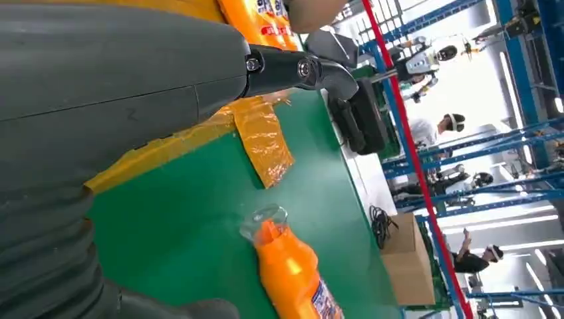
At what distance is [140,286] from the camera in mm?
237

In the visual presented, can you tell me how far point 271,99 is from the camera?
545 millimetres

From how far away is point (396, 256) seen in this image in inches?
35.62

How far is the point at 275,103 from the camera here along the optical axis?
571 mm

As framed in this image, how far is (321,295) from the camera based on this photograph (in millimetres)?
387

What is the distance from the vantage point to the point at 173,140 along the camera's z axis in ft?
1.02

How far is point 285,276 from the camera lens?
353mm
